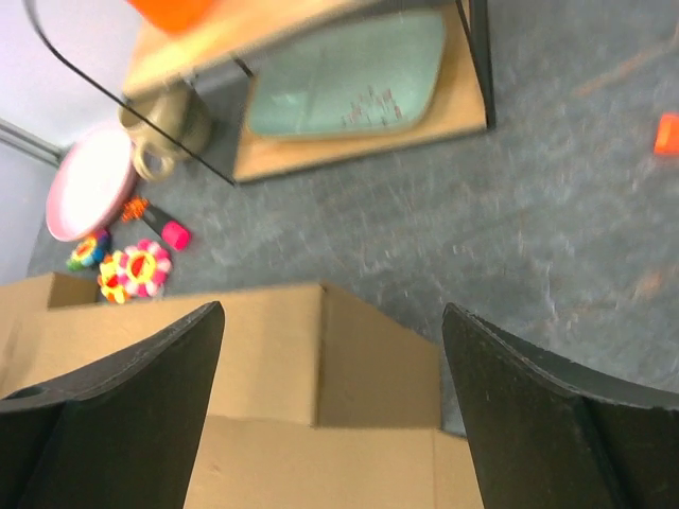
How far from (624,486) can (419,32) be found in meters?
0.42

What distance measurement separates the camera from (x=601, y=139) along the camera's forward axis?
32.0 centimetres

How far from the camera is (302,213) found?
1.440ft

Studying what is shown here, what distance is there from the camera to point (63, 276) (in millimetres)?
527

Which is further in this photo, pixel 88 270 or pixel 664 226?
pixel 88 270

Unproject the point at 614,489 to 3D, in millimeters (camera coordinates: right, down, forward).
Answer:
(42, 35, 62)

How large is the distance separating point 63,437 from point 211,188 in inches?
19.23

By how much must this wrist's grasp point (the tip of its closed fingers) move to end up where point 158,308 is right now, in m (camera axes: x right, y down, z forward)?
(-0.098, 0.008, 0.082)

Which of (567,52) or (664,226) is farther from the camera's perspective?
(567,52)

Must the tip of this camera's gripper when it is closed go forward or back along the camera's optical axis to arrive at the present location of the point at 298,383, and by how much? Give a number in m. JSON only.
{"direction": "forward", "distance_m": 0.024}

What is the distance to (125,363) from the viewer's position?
0.09m

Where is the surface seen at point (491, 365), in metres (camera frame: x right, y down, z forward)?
(0.039, 0.027, 0.104)

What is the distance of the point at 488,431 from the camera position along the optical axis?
4.18 inches

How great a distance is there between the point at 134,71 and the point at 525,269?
0.37 m

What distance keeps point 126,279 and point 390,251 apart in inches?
13.36

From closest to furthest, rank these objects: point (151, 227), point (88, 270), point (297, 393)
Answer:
point (297, 393) < point (151, 227) < point (88, 270)

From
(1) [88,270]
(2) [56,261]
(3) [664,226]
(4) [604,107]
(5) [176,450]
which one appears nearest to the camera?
(5) [176,450]

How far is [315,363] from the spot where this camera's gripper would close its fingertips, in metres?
0.04

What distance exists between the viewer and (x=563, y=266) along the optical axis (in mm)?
304

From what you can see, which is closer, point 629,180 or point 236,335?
point 236,335

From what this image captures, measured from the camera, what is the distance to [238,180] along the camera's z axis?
49.9 centimetres

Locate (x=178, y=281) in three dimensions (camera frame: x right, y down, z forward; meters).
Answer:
(-0.191, 0.031, 0.497)

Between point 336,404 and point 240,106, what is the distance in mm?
470

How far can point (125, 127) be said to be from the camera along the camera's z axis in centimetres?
50.0

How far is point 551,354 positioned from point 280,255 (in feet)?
1.17

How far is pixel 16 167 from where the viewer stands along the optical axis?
0.76 m

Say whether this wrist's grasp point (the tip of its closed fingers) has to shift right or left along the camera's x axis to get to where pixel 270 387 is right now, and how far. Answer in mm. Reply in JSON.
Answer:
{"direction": "left", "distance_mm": 27}
